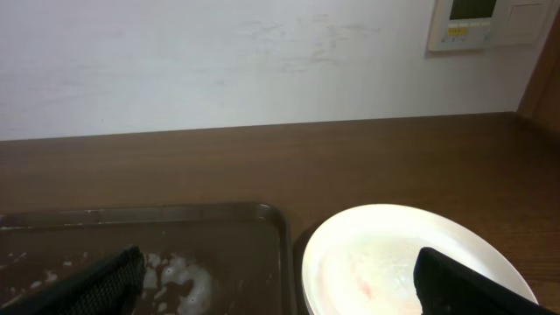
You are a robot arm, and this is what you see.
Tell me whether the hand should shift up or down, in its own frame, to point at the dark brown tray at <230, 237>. Down
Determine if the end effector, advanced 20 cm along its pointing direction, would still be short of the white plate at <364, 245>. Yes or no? No
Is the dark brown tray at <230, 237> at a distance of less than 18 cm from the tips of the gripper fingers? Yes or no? No
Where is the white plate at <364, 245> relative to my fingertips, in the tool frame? Right 10 cm, then down 15 cm, then forward 17 cm
